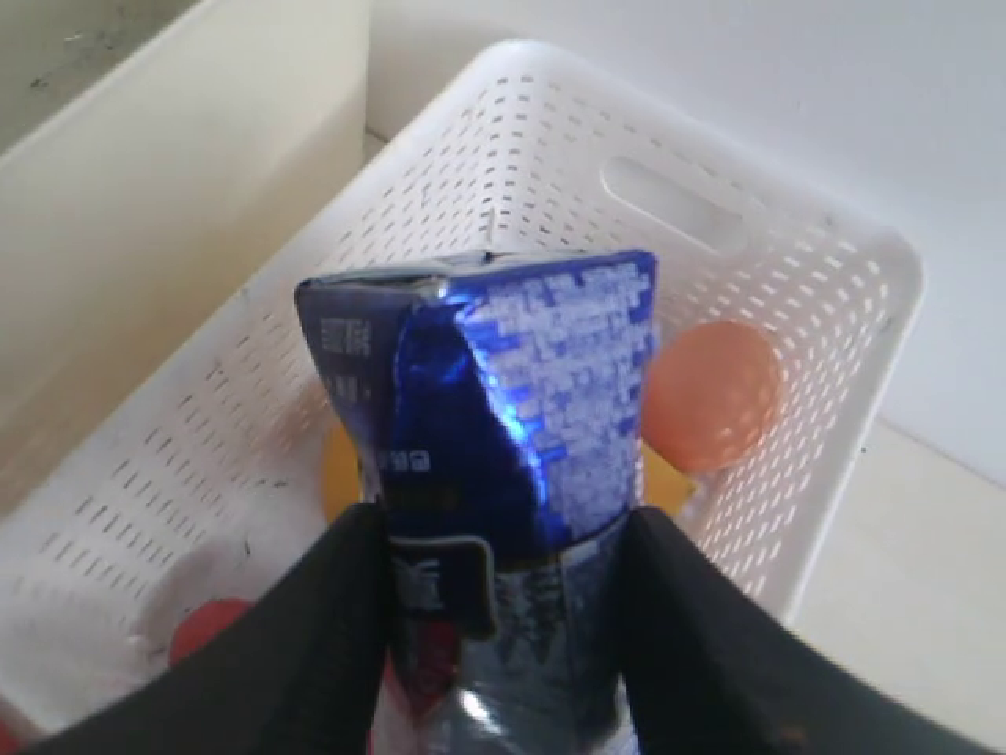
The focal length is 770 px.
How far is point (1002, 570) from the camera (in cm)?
27.2
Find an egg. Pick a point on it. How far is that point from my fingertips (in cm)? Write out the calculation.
Where the fingertips would meet: pixel (509, 565), depth ~ 12.0 cm
Egg: pixel (714, 384), depth ~ 24.9 cm
Forward = object depth - fingertip depth = 24.9 - 12.0 = 12.9 cm
Right of the fingertips ~ 6.7 cm
Down from the fingertips ~ -2.2 cm
Straight-line distance = sqrt(forward**2 + right**2 + down**2) = sqrt(12.9**2 + 6.7**2 + (-2.2)**2) = 14.7 cm
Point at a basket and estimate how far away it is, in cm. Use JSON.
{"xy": [183, 507], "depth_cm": 21.0}
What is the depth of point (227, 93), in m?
0.18
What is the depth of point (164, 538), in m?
0.21
